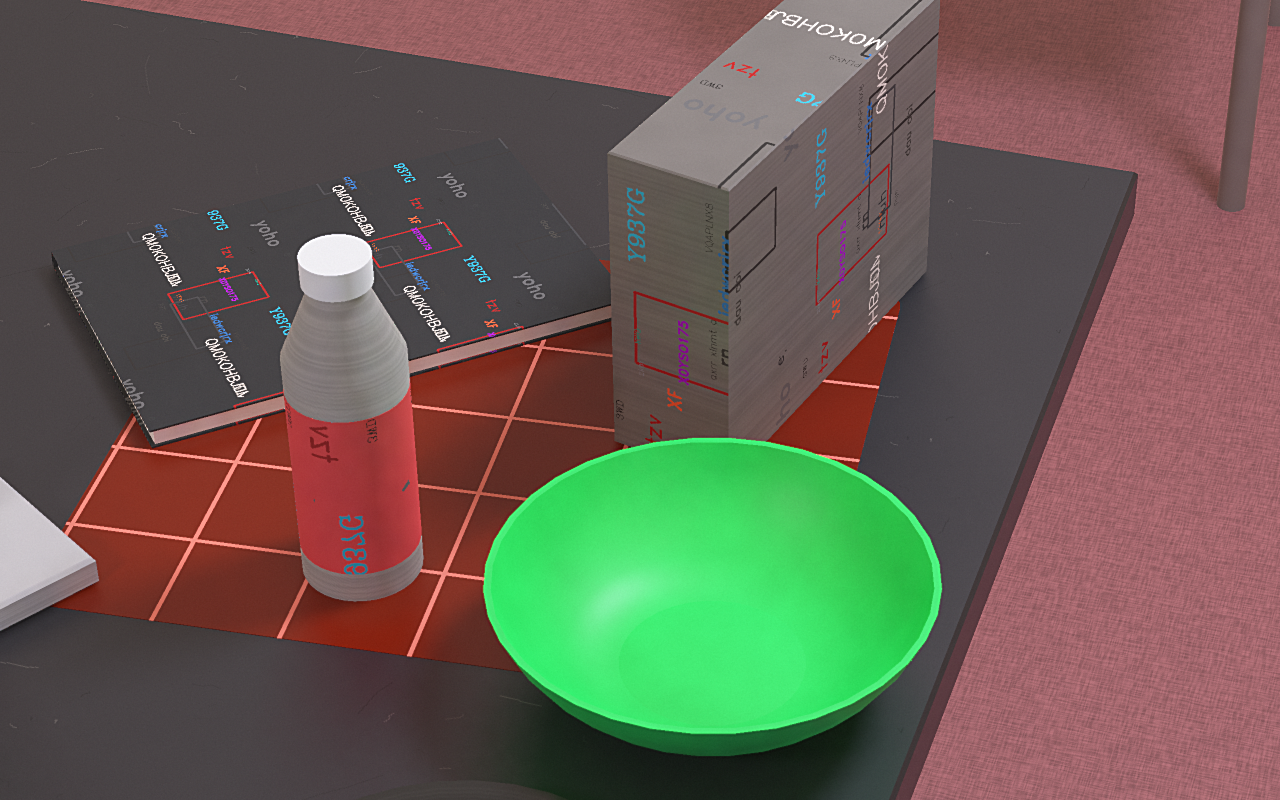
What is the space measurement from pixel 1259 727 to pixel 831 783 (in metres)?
1.232

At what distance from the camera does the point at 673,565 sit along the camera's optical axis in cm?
128.1

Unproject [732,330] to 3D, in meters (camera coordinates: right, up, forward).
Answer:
(0.040, 0.030, 1.295)

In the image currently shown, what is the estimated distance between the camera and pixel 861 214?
1.380m

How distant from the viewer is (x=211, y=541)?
4.312 ft

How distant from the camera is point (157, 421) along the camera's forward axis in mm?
1369

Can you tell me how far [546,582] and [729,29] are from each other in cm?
205.3

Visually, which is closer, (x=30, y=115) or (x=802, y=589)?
(x=802, y=589)

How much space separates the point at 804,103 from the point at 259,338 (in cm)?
29.7

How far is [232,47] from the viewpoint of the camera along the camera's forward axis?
1.665 metres

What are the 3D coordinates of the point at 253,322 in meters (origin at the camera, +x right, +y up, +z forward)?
(-0.186, 0.037, 1.431)

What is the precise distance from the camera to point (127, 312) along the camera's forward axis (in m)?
1.439

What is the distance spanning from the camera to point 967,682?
2.391m

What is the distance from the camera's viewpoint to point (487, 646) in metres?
1.255

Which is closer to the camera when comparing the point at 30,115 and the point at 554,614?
the point at 554,614

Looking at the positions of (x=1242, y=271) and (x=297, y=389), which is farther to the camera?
(x=1242, y=271)

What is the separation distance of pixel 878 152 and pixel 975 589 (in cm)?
21.9
